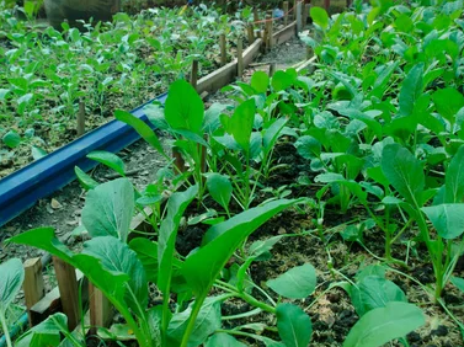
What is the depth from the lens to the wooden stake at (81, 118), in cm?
239.2
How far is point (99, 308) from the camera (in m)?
1.079
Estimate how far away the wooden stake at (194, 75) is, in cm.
268.9
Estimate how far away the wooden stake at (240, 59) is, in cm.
374.0
